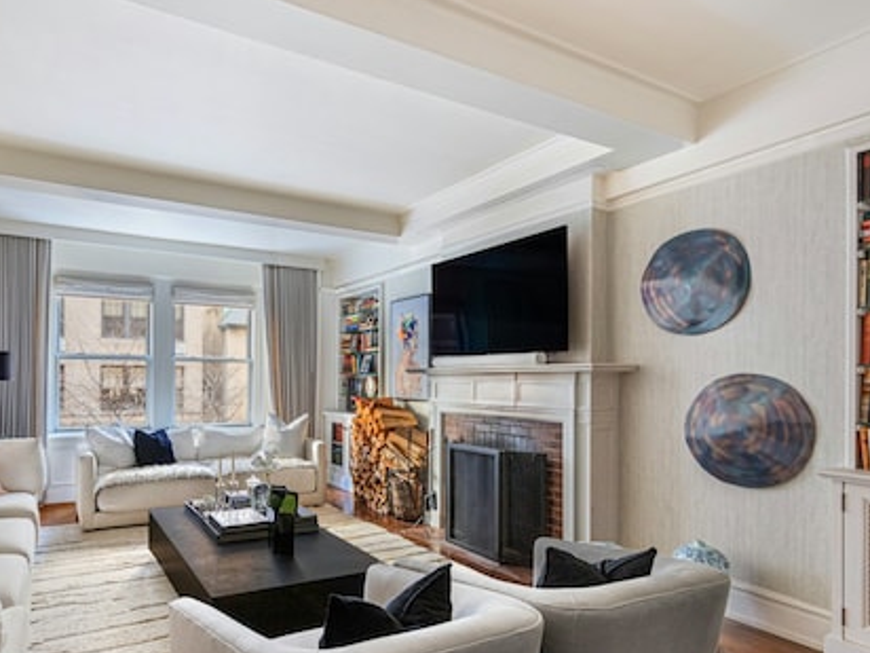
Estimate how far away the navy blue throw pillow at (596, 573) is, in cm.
168.8
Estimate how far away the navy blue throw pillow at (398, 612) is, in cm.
141.8
